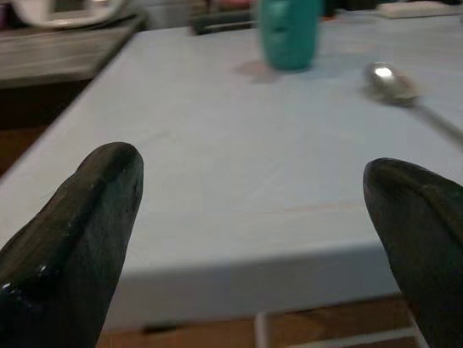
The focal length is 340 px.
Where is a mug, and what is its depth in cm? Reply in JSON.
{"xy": [289, 14], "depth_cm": 37.9}
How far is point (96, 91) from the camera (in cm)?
42.4
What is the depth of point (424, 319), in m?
0.074
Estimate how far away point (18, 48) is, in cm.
72.6
